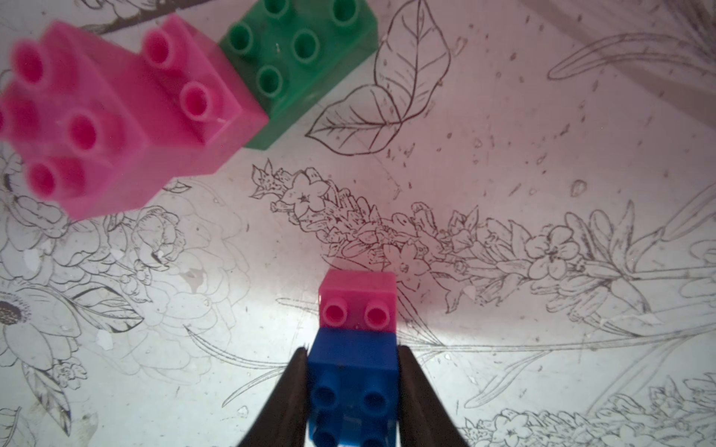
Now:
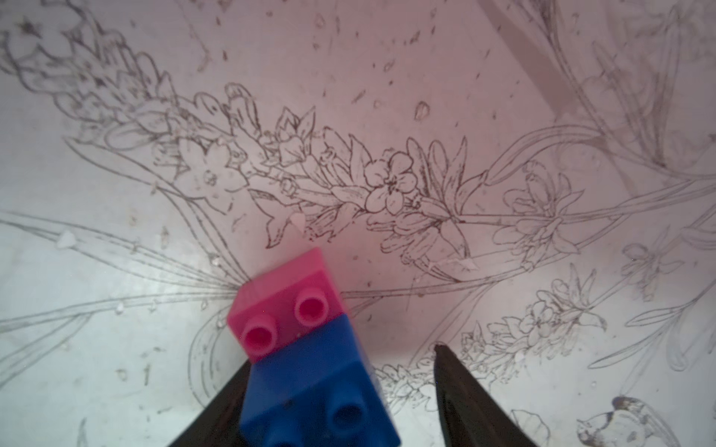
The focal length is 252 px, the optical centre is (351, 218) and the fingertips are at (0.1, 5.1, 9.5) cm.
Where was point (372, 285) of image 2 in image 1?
[541, 340]
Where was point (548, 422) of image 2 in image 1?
out of view
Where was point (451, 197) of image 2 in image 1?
[620, 258]
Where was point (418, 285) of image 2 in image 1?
[590, 340]
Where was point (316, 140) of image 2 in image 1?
[480, 229]
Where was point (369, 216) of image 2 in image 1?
[533, 283]
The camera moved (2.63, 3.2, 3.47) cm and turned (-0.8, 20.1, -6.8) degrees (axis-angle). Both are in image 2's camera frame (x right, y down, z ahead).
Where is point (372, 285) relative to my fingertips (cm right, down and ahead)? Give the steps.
Match in image 1: (541, 340)
Lens distortion: small, but non-square pixels can throw off triangulation
Depth ≈ 10.1 cm
Right of the camera ≈ 0.8 cm
Down from the camera ≈ 2.5 cm
From the fingertips = (right, down, depth) - fingertips = (0.8, 2.5, 10.1) - (0.1, 5.1, 9.5) = (0.7, -2.6, 0.6) cm
Between the fingers? no
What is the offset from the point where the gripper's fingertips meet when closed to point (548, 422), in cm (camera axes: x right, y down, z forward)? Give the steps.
Match in image 1: out of view, so can't triangulate
Depth ≈ 14.0 cm
Right of the camera ≈ 11.0 cm
Down from the camera ≈ 10.6 cm
From the fingertips = (right, down, depth) - fingertips = (11.0, 10.6, 14.0) - (0.1, 5.1, 9.5) = (10.9, 5.5, 4.5) cm
Between the fingers? no
